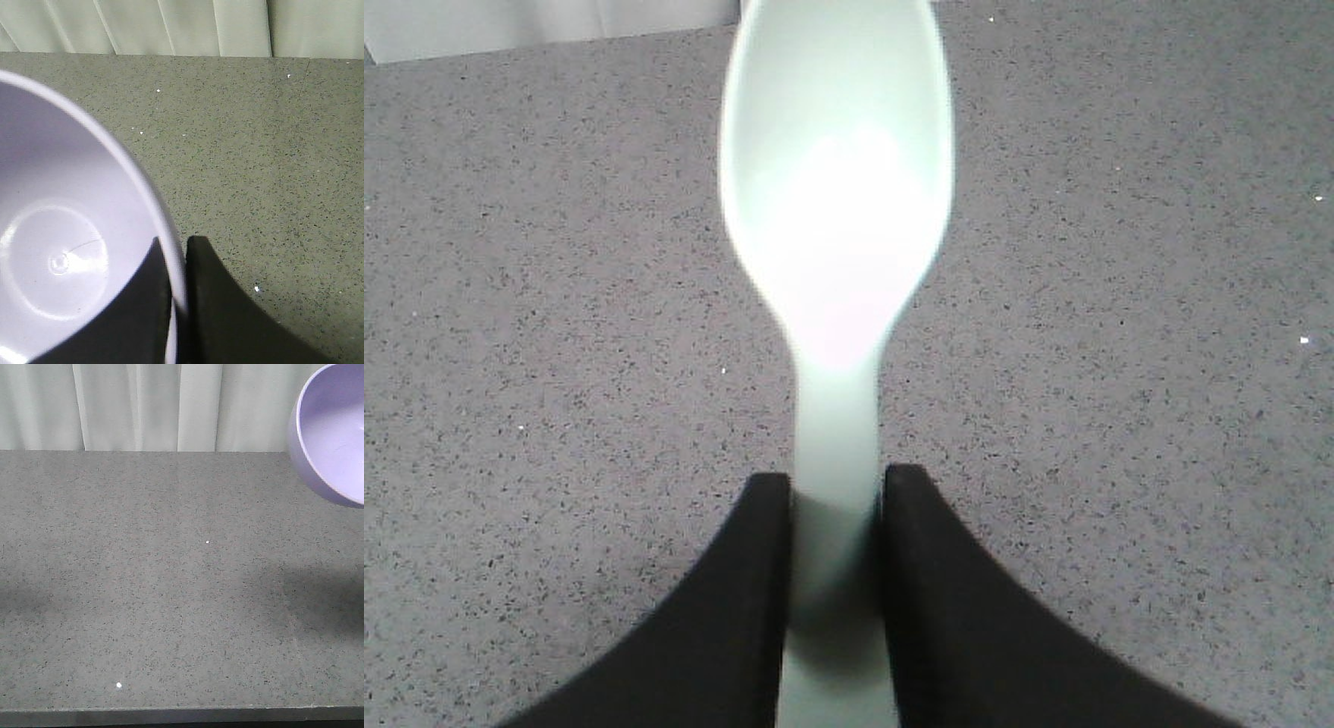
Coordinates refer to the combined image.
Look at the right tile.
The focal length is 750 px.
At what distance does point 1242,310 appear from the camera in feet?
1.545

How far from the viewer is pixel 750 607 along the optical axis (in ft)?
0.260

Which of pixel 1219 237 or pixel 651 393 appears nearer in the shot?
pixel 651 393

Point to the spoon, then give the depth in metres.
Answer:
(835, 275), 0.134 metres

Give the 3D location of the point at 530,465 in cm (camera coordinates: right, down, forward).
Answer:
(-16.2, 7.1, 41.1)

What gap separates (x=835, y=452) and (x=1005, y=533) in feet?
1.016

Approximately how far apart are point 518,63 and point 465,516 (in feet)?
1.152

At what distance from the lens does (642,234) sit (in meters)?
0.493

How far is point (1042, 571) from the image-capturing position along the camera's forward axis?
38.7cm

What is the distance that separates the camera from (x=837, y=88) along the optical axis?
0.448 feet

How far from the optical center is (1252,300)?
47.5 cm

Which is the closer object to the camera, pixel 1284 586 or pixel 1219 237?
pixel 1284 586

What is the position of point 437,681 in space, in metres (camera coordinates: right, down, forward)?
(-0.183, 0.163, 0.356)

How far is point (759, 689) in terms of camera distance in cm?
6.4

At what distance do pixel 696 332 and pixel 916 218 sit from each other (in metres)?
0.333

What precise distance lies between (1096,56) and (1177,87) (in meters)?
0.064

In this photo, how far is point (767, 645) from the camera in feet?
0.236

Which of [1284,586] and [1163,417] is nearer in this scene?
[1284,586]
